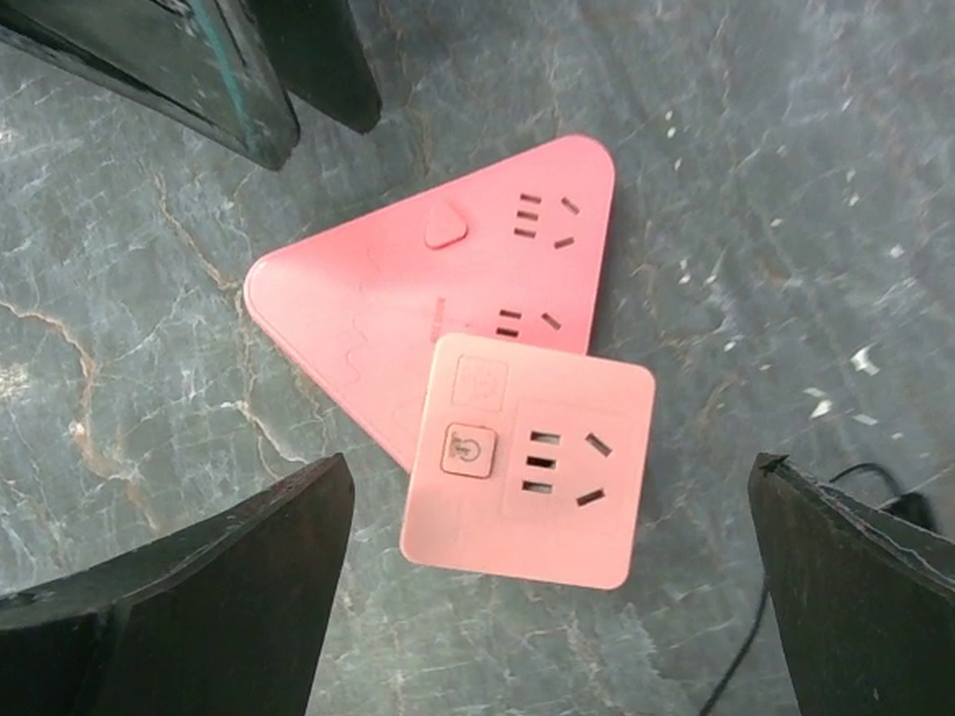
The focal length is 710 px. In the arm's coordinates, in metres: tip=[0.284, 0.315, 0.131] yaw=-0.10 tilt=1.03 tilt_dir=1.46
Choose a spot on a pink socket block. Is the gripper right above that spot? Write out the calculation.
Pink socket block: pixel (524, 487)
Where the gripper would land: (548, 473)
Error right in the image ≈ -0.007 m
Error up in the image ≈ -0.004 m
Image right, in the arm's axes = (cos(yaw), sin(yaw)) = (cos(-0.10), sin(-0.10)) = (0.995, -0.100)
Image up, in the arm's axes = (-sin(yaw), cos(yaw)) = (0.100, 0.995)
Move = error right · image right + error up · image up = -0.007 · (0.995, -0.100) + (-0.004) · (0.100, 0.995) = (-0.007, -0.003) m
New position = tip + move = (0.284, 0.315) + (-0.007, -0.003) = (0.277, 0.312) m
Length of the move = √((-0.007)² + (-0.003)²) = 0.008 m
Lined up (within 0.02 m)? 0.008 < 0.02, so yes
